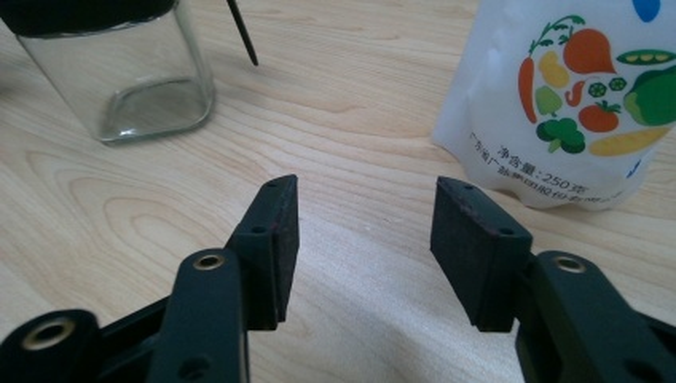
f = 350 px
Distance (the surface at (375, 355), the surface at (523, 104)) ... 107 millimeters
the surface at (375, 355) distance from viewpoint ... 122 millimeters
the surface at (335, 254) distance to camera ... 150 millimeters
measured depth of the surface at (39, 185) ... 185 millimeters
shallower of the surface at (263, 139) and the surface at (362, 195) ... the surface at (362, 195)
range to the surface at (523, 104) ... 130 millimeters
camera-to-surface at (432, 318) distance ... 130 millimeters
